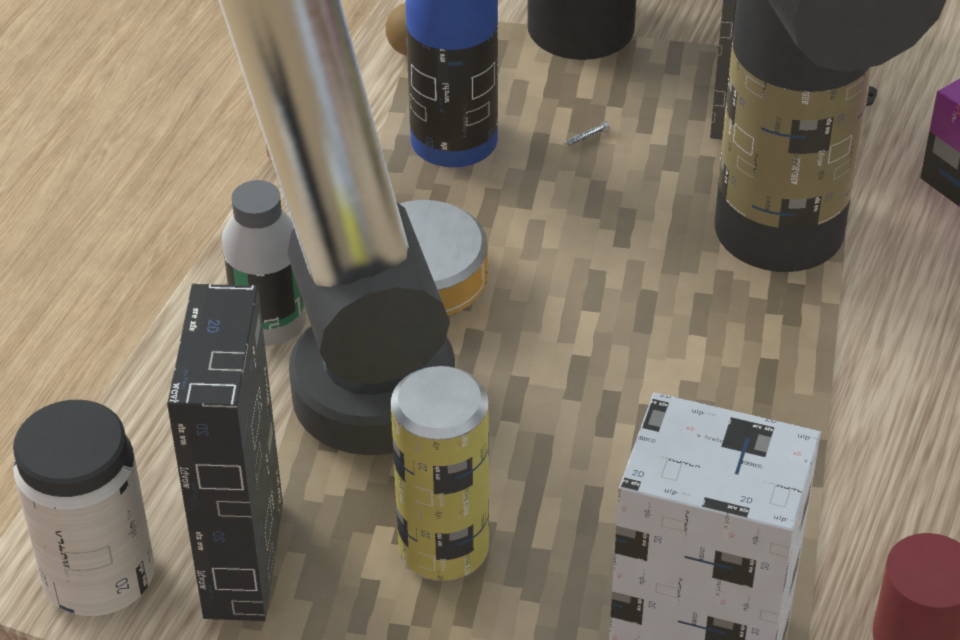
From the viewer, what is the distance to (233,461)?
111.5cm

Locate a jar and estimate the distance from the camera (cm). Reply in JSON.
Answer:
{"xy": [83, 507], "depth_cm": 114.6}

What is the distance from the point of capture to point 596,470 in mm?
1293

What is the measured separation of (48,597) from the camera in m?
1.223

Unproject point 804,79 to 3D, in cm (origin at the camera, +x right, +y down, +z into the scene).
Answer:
(19.7, -14.6, 129.2)

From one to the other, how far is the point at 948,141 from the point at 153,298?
1.358 metres

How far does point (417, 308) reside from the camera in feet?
4.031

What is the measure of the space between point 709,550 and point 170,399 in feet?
0.936

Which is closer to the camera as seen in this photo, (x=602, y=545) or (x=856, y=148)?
(x=602, y=545)

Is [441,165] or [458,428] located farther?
[441,165]

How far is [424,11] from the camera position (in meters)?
1.398

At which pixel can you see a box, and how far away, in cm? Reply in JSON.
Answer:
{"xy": [227, 450], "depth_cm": 110.8}

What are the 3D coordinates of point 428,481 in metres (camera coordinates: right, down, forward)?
(-0.028, 0.089, 1.167)

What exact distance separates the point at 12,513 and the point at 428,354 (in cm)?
121.5

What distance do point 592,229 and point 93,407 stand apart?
41.1 cm

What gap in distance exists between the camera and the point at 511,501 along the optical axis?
4.189ft

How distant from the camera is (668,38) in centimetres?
158.5

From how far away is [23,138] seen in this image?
2791mm
